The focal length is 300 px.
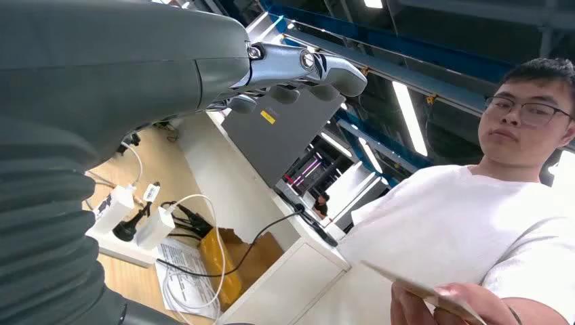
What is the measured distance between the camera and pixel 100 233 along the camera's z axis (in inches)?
17.72
